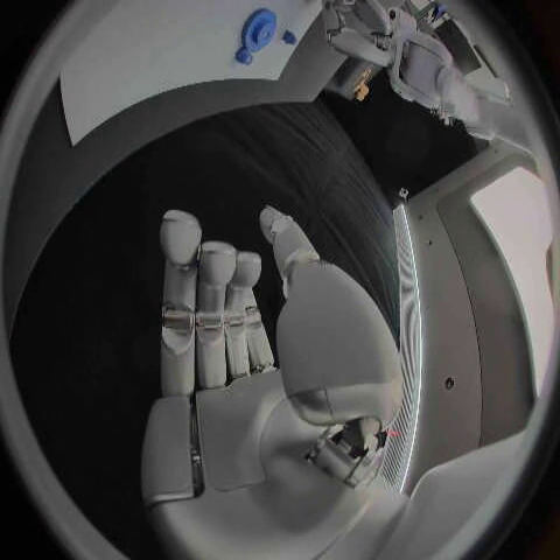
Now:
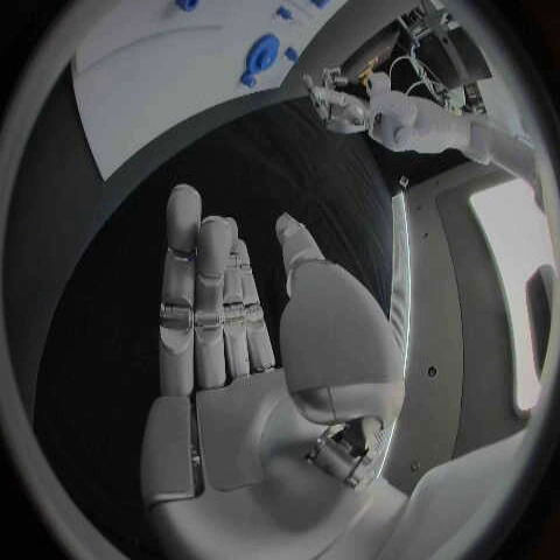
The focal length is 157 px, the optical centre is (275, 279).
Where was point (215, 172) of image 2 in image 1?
[212, 183]
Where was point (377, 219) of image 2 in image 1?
[380, 232]
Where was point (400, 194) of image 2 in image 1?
[401, 206]
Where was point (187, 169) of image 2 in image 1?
[183, 180]
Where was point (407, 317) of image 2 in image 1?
[419, 330]
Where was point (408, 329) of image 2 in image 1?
[421, 342]
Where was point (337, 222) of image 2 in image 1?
[342, 235]
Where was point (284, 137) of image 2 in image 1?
[283, 151]
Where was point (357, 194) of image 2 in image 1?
[359, 207]
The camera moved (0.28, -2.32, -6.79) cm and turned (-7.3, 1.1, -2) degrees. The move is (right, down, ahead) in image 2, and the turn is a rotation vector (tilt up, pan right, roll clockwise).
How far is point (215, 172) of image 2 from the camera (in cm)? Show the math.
Match in image 1: (212, 183)
Lens distortion: too large to triangulate
Depth by eye ≈ 58.9 cm
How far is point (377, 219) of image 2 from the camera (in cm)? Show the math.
Match in image 1: (380, 232)
Lens distortion: too large to triangulate
Depth by eye ≈ 156.0 cm
